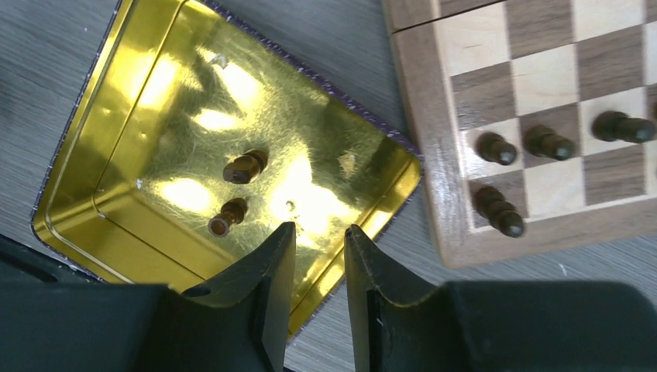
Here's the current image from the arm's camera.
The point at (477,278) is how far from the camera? 23.5 cm
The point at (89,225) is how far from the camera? 22.5 cm
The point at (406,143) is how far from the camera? 16.1 cm
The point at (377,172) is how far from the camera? 21.4 cm
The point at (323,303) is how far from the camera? 19.2 cm
